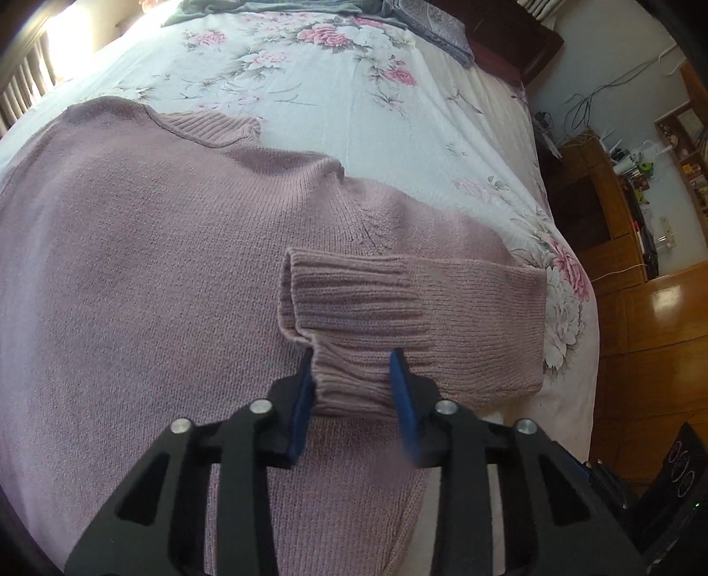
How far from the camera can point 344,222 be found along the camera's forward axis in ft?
0.564

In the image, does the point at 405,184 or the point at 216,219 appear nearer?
the point at 216,219

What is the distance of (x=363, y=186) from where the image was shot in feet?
0.698

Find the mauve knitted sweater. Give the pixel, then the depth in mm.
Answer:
[146,275], 116 mm

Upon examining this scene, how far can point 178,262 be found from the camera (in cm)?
12.5

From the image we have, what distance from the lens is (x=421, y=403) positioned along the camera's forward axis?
0.277 feet

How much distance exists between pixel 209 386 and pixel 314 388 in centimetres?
5.3

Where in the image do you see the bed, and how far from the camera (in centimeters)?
[354,97], 42.4 centimeters

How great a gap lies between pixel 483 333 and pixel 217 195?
0.199m

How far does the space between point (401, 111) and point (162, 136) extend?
448 mm

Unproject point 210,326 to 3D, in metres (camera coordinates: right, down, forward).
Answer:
(-0.071, 0.017, 0.119)

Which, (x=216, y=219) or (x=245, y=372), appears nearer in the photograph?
(x=245, y=372)

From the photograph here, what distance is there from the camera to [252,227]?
0.482 feet

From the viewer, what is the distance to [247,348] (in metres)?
0.121

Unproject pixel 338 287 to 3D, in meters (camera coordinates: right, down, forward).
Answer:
(-0.008, -0.001, 0.124)

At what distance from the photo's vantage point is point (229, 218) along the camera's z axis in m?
0.145

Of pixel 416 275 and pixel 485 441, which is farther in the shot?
pixel 416 275

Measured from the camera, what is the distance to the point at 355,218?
0.176 m

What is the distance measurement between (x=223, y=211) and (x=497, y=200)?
375mm
